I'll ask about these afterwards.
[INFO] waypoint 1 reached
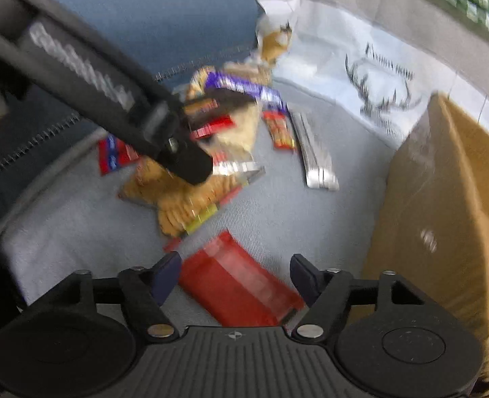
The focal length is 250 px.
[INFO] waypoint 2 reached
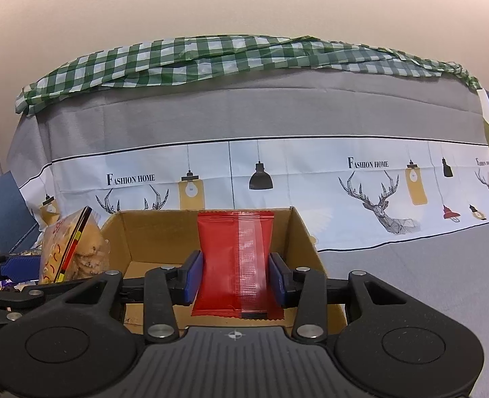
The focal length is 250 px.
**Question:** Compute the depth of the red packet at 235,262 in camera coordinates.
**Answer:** Approx. 0.135 meters.

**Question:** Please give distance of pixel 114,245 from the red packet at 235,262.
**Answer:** Approx. 0.293 meters.

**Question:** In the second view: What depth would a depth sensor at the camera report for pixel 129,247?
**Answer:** Approx. 0.396 meters.

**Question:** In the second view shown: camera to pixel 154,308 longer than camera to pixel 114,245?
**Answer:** No.

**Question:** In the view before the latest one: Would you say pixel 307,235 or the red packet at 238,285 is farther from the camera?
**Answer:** Pixel 307,235.

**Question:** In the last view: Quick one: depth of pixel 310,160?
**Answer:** Approx. 0.618 meters.

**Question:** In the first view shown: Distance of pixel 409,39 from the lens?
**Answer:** Approx. 0.382 meters.

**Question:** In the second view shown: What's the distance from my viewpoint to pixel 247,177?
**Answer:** Approx. 0.608 meters.

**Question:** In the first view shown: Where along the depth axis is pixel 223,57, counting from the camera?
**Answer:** Approx. 0.397 meters.

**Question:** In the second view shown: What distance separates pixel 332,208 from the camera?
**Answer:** Approx. 0.601 meters.

